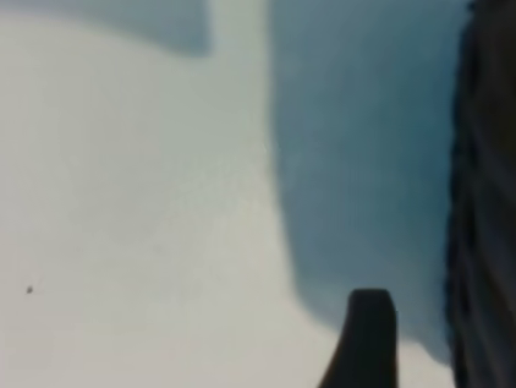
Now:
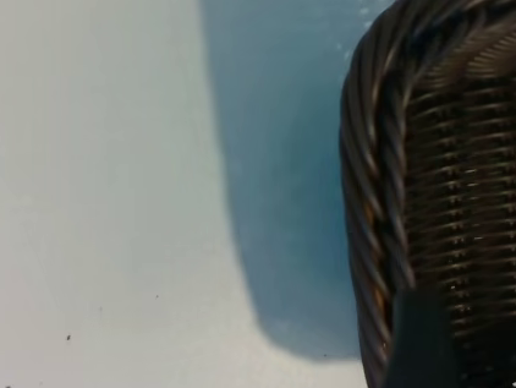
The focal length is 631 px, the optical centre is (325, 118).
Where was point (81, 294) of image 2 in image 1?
[36, 302]
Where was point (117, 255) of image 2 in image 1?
[98, 246]
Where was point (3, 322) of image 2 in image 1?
out of view
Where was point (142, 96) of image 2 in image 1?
out of view
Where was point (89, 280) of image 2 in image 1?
[51, 283]
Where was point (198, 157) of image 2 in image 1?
[241, 102]
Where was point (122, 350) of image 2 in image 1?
[98, 383]
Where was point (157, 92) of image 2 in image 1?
out of view
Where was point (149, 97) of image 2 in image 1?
out of view
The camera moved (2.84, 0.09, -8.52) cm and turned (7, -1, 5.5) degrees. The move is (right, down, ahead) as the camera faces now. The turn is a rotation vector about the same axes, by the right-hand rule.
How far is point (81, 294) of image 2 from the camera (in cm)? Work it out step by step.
In image 1: (36, 302)
Lens distortion: small
Without the rotation = (36, 302) rotated by (-7, 1, -5.5) degrees = (59, 415)
Parallax in y = 415 − 294 = 121 px
Pixels from centre = 415 − 118 = 297 px
Depth = (focal length × move down − pixels from centre × move ahead) ÷ parallax = (631 × 0.09 − 297 × (-8.52)) ÷ 121 = (56.79 − (-2530.44)) ÷ 121 = 2587.23 ÷ 121 = 21.4 cm
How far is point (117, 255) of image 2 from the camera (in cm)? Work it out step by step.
In image 1: (98, 246)
Lens distortion: small
Without the rotation = (98, 246) rotated by (-7, 1, -5.5) degrees = (120, 349)
Parallax in y = 349 − 255 = 94 px
Pixels from centre = 349 − 118 = 231 px
Depth = (focal length × move down − pixels from centre × move ahead) ÷ parallax = (631 × 0.09 − 231 × (-8.52)) ÷ 94 = (56.79 − (-1968.12)) ÷ 94 = 2024.91 ÷ 94 = 21.5 cm
